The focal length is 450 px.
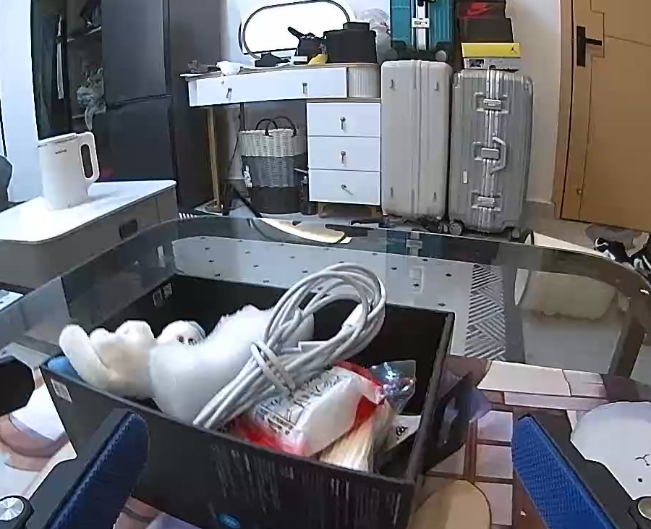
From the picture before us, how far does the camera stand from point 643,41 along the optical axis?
1.640m

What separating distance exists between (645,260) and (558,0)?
1370mm

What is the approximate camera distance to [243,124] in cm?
248.6

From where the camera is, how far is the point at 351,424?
180mm

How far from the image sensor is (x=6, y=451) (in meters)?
0.209

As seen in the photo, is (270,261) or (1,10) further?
(1,10)

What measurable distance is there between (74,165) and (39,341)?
1069mm

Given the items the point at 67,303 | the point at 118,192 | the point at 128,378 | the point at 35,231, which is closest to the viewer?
the point at 128,378

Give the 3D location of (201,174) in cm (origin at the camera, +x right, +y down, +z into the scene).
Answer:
(-69.3, -50.7, 239.4)

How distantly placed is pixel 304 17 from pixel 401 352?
2.330 metres

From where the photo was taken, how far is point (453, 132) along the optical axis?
5.817 ft

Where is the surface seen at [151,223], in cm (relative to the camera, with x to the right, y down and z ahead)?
(-53.5, -13.2, 129.3)

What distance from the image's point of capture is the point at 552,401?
0.256 m

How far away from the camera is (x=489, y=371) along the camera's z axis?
293 mm

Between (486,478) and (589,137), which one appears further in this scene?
(589,137)

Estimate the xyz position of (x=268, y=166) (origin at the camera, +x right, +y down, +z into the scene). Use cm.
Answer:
(-28.3, -49.4, 218.1)

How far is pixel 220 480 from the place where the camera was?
6.01 inches

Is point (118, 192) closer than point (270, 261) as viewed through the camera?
No

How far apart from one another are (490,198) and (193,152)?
1.546 meters

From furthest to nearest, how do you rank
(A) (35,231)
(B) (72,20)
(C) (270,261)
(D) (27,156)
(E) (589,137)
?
(D) (27,156) → (B) (72,20) → (E) (589,137) → (A) (35,231) → (C) (270,261)

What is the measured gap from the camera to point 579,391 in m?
0.263

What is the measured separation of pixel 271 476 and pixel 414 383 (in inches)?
4.24

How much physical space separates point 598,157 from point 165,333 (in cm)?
239.8
